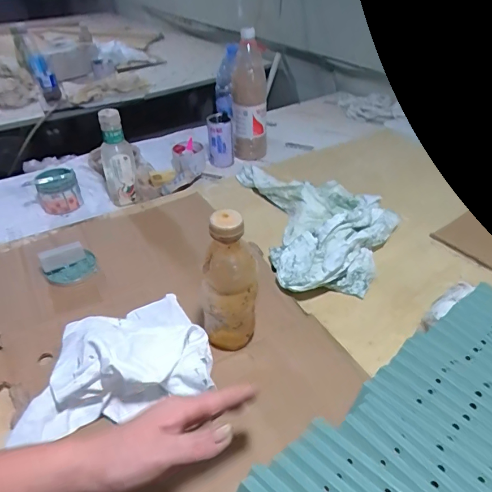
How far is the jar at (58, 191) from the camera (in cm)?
87.5
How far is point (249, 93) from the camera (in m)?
0.936
